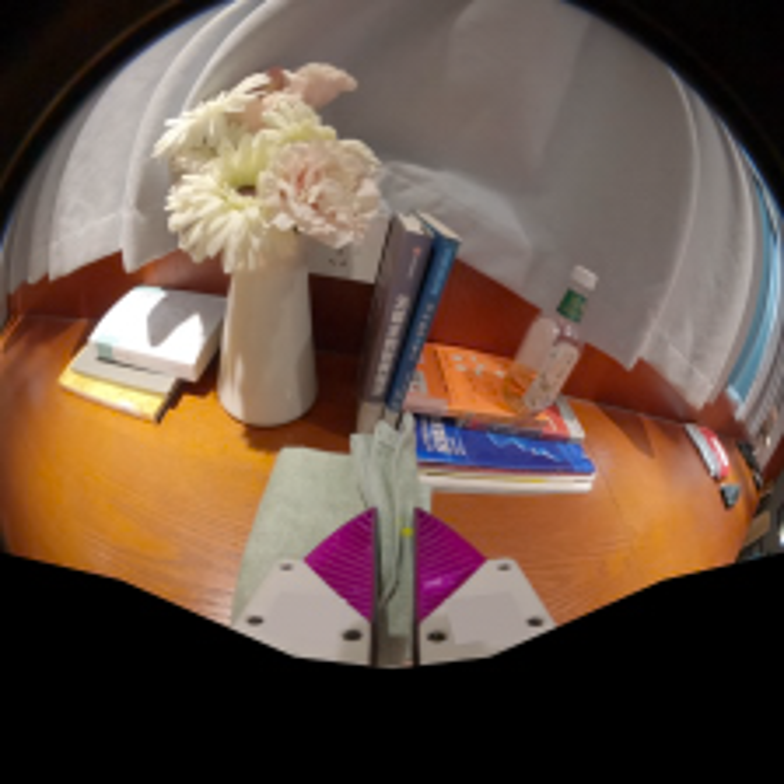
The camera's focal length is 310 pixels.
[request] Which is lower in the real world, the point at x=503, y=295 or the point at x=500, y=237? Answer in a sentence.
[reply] The point at x=503, y=295 is lower.
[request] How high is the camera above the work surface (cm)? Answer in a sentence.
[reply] It's 27.4cm up.
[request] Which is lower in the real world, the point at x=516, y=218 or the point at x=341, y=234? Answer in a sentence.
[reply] The point at x=341, y=234 is lower.
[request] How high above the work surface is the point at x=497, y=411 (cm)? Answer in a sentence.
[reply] Its height is 5.1cm.
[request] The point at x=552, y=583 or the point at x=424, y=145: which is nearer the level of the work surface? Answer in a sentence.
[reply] It's the point at x=552, y=583.
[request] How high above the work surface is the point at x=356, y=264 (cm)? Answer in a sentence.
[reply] Its height is 16.1cm.
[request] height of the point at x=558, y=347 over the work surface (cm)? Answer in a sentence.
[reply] Its height is 15.8cm.
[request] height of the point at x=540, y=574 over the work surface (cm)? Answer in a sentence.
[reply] It's 0.0cm up.
